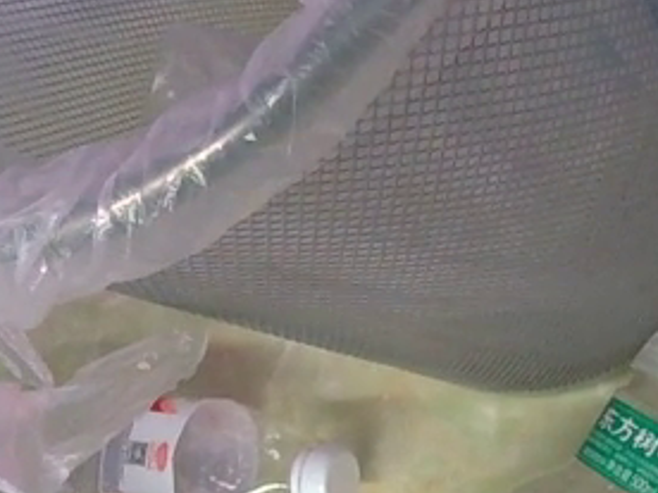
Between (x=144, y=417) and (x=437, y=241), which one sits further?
(x=144, y=417)

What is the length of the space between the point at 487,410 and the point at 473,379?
0.07 metres

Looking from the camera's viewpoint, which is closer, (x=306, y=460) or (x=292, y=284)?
(x=292, y=284)

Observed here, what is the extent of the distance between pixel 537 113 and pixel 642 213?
0.09 meters

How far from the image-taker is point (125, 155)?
0.523 ft

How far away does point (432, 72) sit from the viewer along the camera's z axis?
0.547 ft

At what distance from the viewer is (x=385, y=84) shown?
149 mm

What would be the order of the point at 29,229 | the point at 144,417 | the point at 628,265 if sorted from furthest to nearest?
the point at 144,417 > the point at 628,265 > the point at 29,229

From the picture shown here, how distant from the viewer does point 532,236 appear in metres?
0.23

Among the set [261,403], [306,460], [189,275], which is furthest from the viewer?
[261,403]

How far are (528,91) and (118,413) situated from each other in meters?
0.12

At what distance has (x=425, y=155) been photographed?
18.5 cm

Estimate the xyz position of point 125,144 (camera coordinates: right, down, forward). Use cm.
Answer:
(-3.4, -1.7, 16.3)

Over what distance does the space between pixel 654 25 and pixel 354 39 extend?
103 mm

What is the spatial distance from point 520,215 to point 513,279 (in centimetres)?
3.4

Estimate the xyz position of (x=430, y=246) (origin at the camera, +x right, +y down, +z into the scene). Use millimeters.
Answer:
(24, 0, 215)

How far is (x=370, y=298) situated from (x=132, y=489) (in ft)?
0.81

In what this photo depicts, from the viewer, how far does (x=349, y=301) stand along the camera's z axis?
0.23m

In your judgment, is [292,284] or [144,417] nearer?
[292,284]

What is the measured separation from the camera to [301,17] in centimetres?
14.8

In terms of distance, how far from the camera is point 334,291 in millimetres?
227

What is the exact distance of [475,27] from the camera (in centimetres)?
16.5

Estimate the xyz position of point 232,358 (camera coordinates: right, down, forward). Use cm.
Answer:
(-5.2, 6.1, 50.6)
